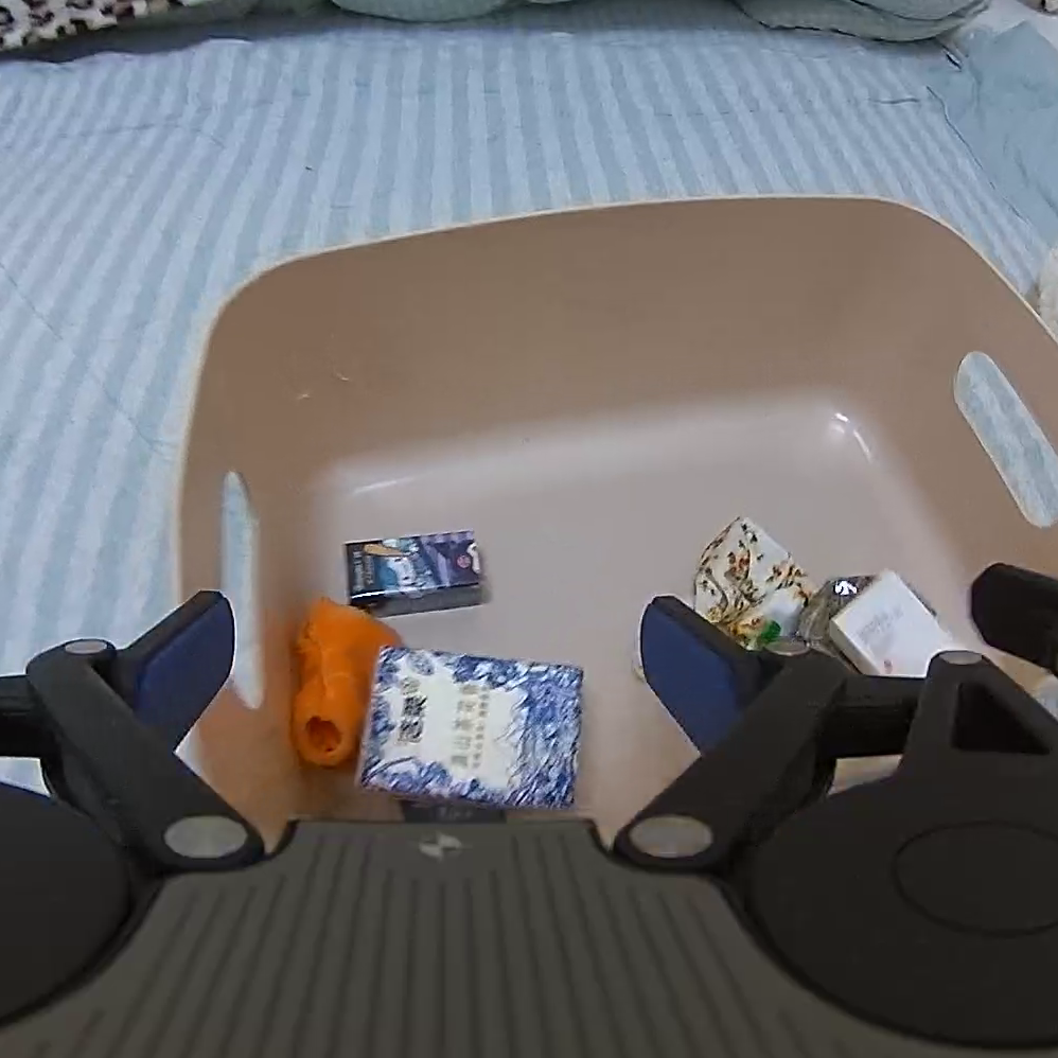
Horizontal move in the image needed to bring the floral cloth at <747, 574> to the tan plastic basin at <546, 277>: left.
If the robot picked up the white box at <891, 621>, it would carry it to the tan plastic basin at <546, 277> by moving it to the left in the frame.
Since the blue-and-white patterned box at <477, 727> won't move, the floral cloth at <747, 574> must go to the left in the image to meet it.
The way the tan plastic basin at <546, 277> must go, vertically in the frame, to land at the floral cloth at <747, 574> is down.
